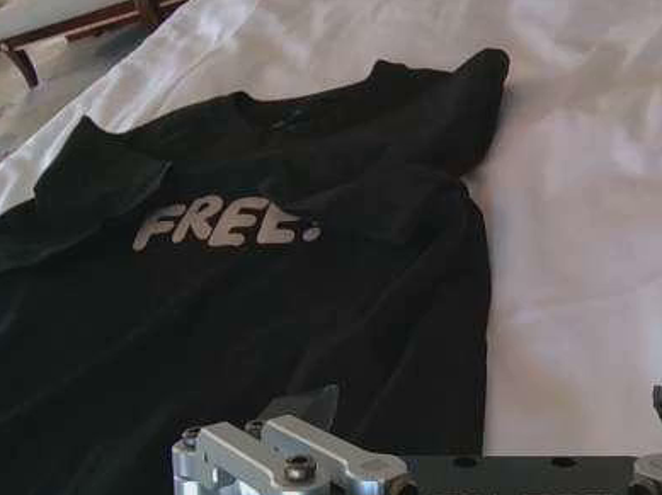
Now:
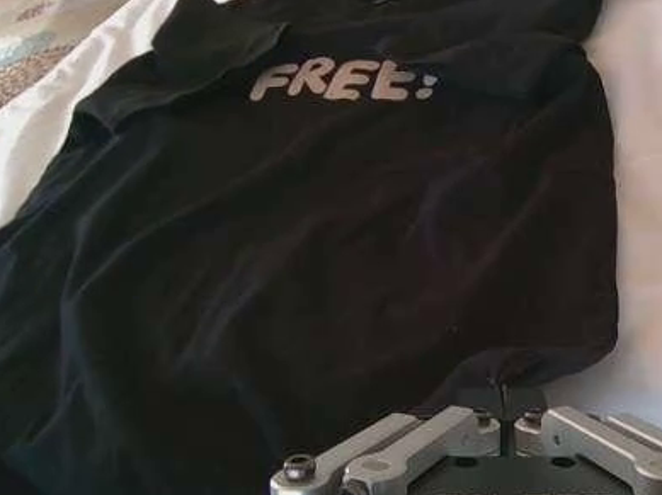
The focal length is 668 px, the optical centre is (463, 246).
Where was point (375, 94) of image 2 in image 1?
[261, 237]
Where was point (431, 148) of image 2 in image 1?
[309, 305]
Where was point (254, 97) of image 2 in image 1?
[136, 247]
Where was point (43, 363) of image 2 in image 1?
out of view
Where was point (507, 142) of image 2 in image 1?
[380, 302]
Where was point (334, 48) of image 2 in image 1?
[223, 185]
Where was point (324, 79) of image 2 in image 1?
[210, 221]
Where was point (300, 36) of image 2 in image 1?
[184, 176]
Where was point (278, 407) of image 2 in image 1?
out of view
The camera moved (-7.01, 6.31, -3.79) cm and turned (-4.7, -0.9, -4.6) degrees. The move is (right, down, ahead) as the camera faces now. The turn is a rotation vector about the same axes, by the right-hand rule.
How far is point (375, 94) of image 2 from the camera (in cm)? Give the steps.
In image 1: (261, 237)
Lens distortion: small
Without the rotation = (261, 237) rotated by (4.7, 0.9, 4.6) degrees = (275, 166)
Shift in x = 275 - 375 = -100 px
Pixels from centre = 275 - 463 = -188 px
Depth = (focal length * move right - pixels from centre * move ahead) / shift = (668 * (-7.01) - (-188) * (-3.79)) / (-100) = (-4682.68 - 712.52) / (-100) = -5395.2 / (-100) = 54.0 cm
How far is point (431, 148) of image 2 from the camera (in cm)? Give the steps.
In image 1: (309, 305)
Lens distortion: small
Without the rotation = (309, 305) rotated by (4.7, 0.9, 4.6) degrees = (318, 238)
Shift in x = 318 - 431 = -113 px
Pixels from centre = 318 - 463 = -145 px
Depth = (focal length * move right - pixels from centre * move ahead) / shift = (668 * (-7.01) - (-145) * (-3.79)) / (-113) = (-4682.68 - 549.55) / (-113) = -5232.23 / (-113) = 46.3 cm
